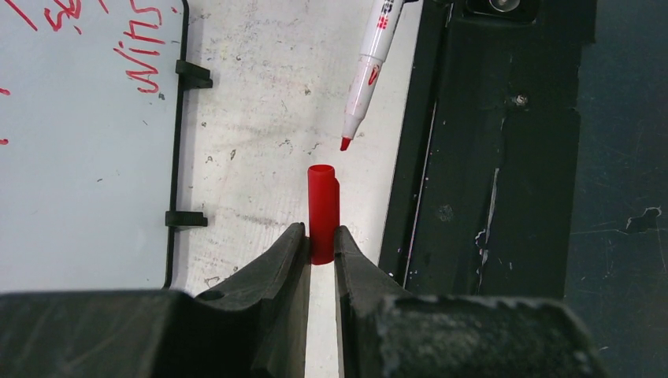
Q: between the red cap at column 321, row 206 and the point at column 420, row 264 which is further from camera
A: the point at column 420, row 264
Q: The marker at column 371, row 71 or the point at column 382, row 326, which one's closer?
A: the point at column 382, row 326
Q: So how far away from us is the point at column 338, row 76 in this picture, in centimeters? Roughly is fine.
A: 34 centimeters
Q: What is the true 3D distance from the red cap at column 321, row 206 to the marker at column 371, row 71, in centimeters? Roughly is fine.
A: 5 centimeters
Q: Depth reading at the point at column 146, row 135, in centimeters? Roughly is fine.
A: 29 centimeters
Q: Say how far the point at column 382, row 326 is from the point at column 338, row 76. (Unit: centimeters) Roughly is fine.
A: 34 centimeters
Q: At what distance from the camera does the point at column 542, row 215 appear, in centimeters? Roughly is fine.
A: 31 centimeters
